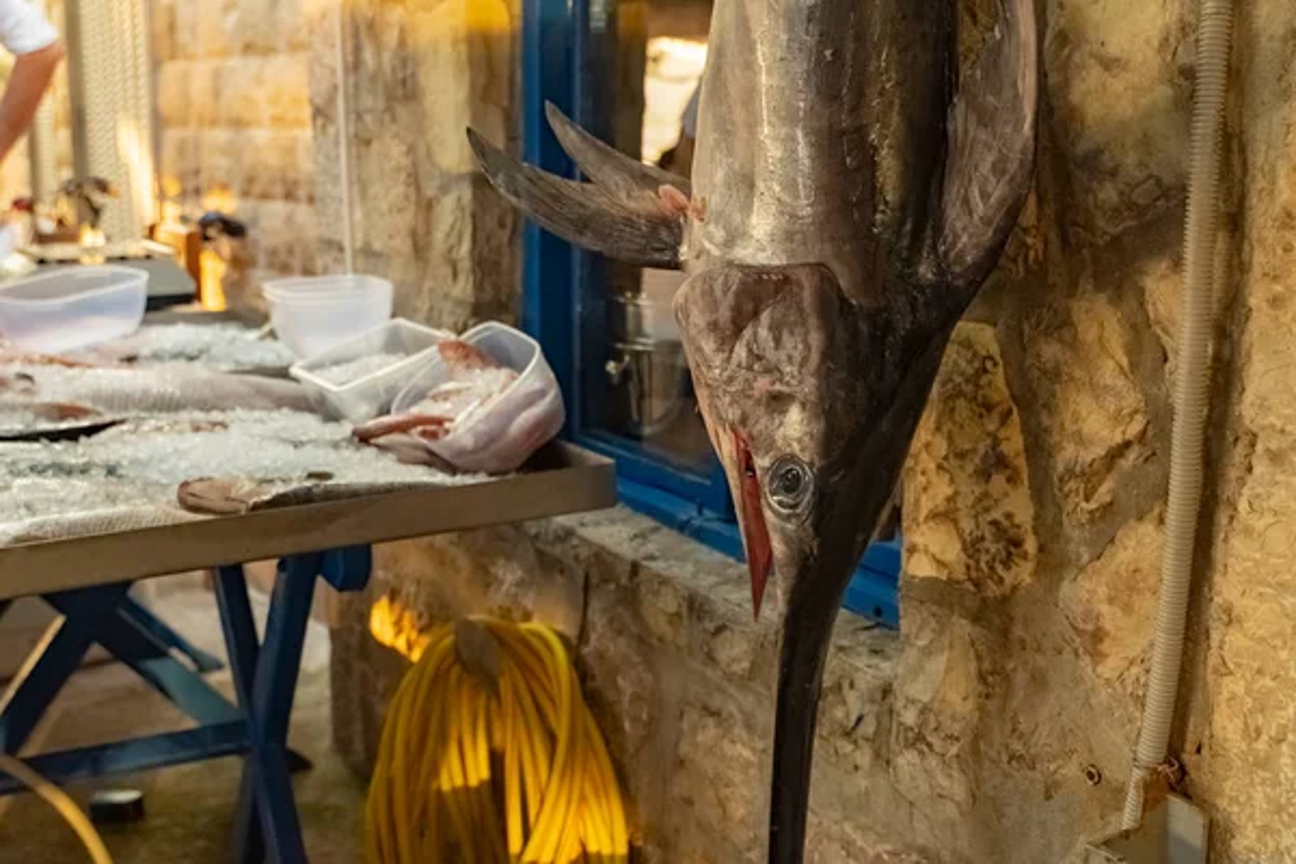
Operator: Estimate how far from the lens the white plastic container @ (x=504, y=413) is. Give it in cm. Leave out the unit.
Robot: 299.1
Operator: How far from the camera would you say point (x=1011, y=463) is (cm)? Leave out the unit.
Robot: 243.2
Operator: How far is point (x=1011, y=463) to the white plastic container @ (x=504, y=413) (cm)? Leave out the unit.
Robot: 82.9
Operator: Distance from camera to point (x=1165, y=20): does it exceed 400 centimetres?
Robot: No.
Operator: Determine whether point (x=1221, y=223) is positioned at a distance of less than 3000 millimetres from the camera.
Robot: Yes.
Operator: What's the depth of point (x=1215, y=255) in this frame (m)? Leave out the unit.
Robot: 2.183
